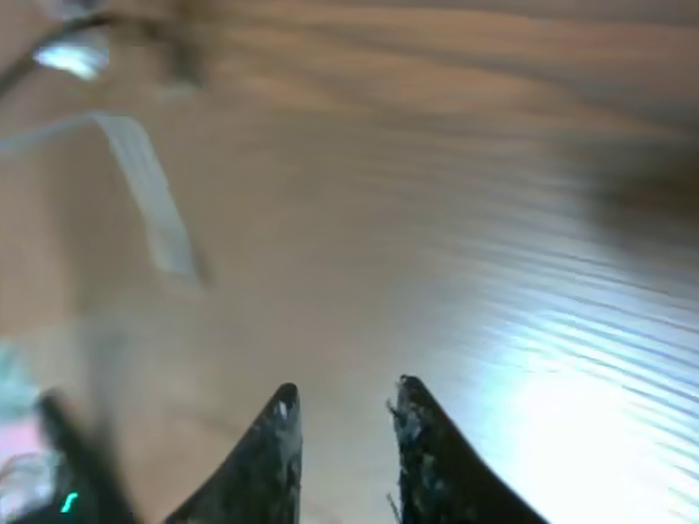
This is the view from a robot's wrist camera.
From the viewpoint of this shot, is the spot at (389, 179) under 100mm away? no
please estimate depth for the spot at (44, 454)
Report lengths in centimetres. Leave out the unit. 54.0
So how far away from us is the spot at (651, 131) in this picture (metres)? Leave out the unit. 0.113
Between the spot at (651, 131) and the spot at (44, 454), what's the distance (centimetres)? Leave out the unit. 65.7
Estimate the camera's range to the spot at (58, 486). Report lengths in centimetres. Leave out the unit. 48.5
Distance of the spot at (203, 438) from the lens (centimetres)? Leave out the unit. 31.0
